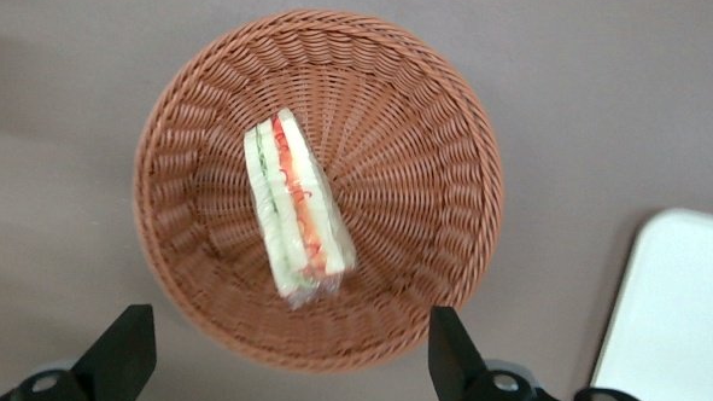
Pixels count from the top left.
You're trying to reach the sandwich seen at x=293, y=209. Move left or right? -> Hmm, left.
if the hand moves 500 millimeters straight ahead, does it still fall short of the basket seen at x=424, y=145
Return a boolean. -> false
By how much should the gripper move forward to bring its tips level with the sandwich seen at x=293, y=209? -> 16.2 centimeters or so.
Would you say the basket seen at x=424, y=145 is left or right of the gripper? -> My answer: right.
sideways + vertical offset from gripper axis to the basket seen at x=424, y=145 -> It's 9.4 centimeters right and 2.7 centimeters up.
